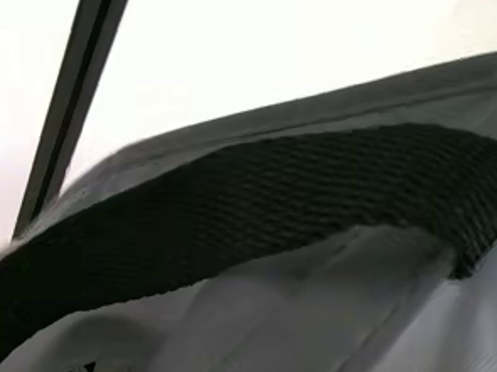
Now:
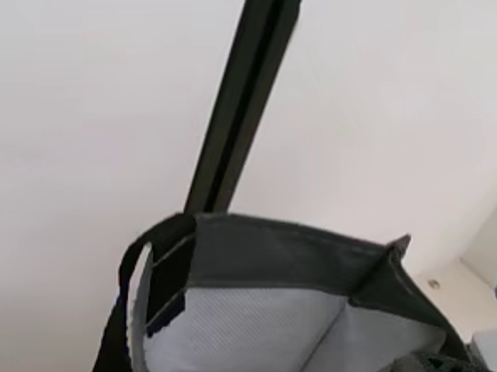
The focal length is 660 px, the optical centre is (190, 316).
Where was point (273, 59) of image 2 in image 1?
out of view
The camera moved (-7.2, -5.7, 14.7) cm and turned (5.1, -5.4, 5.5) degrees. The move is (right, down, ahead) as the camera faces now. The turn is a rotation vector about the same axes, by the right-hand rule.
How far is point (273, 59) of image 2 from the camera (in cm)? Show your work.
In image 1: out of view, so can't triangulate
Estimated depth: about 36.9 cm
